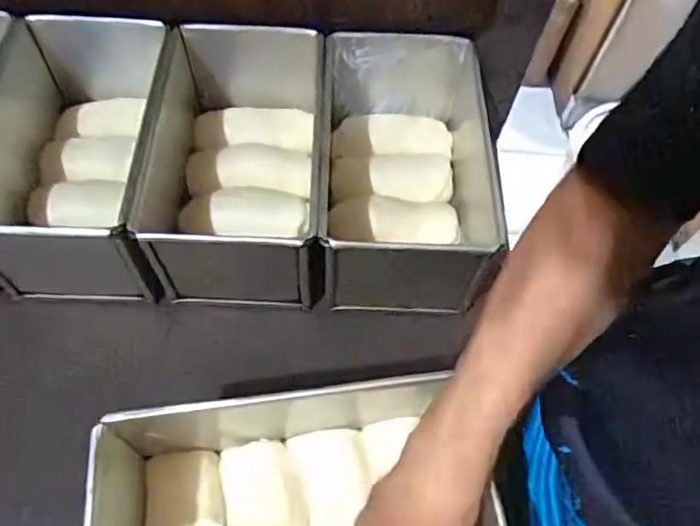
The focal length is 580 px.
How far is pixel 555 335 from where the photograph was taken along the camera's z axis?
35.9 centimetres

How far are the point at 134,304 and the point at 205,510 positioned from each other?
0.222 metres

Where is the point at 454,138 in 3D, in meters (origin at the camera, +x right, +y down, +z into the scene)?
(0.122, -0.144, 0.677)

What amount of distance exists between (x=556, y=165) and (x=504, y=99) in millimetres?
1016

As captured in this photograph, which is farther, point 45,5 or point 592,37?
point 592,37

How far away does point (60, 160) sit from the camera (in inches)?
23.85

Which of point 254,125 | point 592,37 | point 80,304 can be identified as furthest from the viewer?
point 592,37

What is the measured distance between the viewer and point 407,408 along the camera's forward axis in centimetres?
50.6

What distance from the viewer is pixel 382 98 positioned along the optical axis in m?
0.666

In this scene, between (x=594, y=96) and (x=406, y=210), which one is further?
(x=594, y=96)

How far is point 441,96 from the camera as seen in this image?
66.3cm

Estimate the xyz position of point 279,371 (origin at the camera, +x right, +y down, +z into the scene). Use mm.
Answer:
(-70, 108, 578)

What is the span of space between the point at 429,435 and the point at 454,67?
0.414m

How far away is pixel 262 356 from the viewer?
0.579 meters

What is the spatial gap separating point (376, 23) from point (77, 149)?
13.26 inches

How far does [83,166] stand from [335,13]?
30.5 cm

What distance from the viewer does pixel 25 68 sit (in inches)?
23.93

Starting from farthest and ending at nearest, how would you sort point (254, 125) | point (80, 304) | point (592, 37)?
point (592, 37) > point (254, 125) > point (80, 304)

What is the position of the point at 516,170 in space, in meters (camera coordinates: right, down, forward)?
(0.450, -0.250, 1.571)

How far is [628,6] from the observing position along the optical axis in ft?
4.608

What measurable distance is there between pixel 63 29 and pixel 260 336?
1.197 ft

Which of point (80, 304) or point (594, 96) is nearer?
point (80, 304)

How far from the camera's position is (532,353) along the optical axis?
36.1 centimetres
